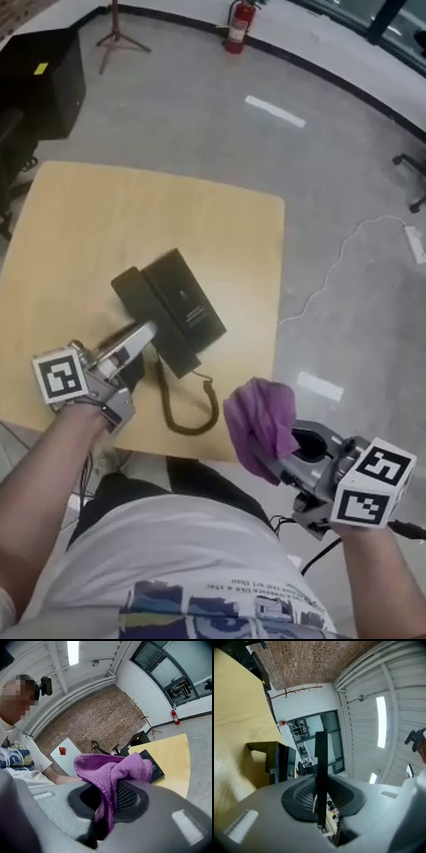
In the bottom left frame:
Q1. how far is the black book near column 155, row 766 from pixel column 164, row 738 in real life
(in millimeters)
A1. A straight line from pixel column 164, row 738 to the black book near column 155, row 766 would be 1745 millimeters long.

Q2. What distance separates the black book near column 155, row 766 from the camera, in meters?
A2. The estimated depth of the black book near column 155, row 766 from the camera is 0.258 meters.

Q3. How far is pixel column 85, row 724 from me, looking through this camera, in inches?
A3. The distance from the camera to pixel column 85, row 724 is 68.3 inches.

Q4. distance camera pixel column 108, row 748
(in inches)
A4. The range from the camera to pixel column 108, row 748 is 75.0 inches.

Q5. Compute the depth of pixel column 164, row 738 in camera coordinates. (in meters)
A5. Looking through the camera, pixel column 164, row 738 is about 1.320 meters away.

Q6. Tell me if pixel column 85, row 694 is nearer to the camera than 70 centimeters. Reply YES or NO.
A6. NO

